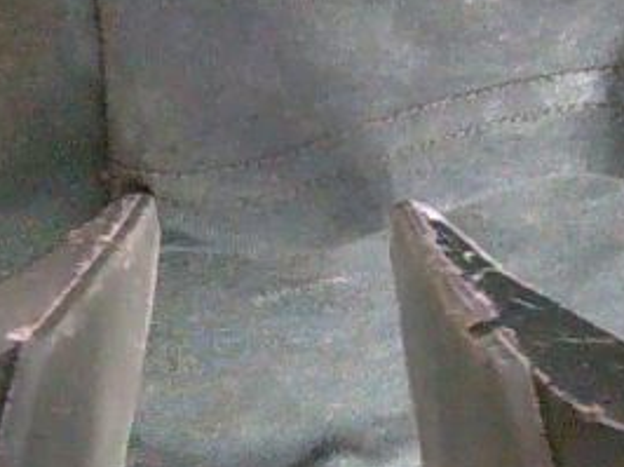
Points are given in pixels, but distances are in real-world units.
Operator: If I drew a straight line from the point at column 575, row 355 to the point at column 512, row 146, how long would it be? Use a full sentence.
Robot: The 3D distance between the point at column 575, row 355 and the point at column 512, row 146 comes to 0.084 m.
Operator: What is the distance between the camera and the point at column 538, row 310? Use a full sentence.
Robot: The point at column 538, row 310 has a depth from the camera of 0.092 m.
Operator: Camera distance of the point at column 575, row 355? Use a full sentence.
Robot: The estimated depth of the point at column 575, row 355 from the camera is 0.077 m.
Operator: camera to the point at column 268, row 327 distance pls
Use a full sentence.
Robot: Measured from the camera, the point at column 268, row 327 is 0.172 m away.
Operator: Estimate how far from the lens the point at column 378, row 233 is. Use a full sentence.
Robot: The distance from the camera to the point at column 378, row 233 comes out to 0.160 m.
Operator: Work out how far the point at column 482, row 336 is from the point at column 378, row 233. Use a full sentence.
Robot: Going straight from the point at column 482, row 336 to the point at column 378, row 233 covers 0.073 m.
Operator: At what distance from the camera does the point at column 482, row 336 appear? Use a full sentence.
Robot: The distance from the camera to the point at column 482, row 336 is 0.087 m.
